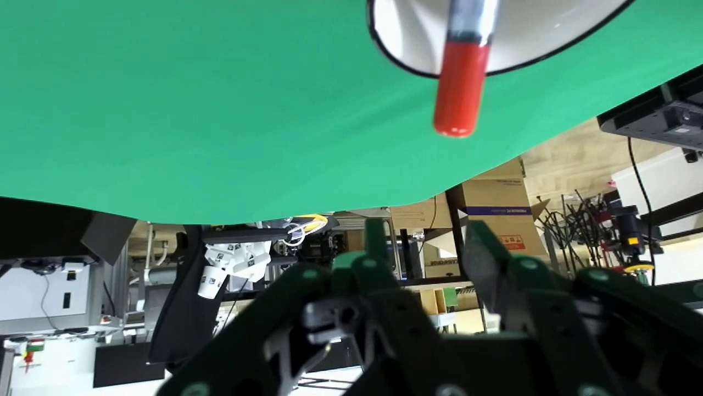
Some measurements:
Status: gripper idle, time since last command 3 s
What's the camera depth reading for the point at (541, 33)? (in m) A rough figure will do.
Answer: About 0.15 metres
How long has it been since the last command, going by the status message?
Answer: 3 s
Is the point at (165, 112) further away from the camera than the marker at (461, 91)?
Answer: Yes
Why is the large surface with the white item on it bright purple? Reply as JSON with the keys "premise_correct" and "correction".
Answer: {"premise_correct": false, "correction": "The surface is green, not purple."}
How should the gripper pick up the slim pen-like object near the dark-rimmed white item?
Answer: Grip it gently around its middle so that it doesn't slip or get crushed.
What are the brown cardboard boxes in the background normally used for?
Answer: Storing or shipping things
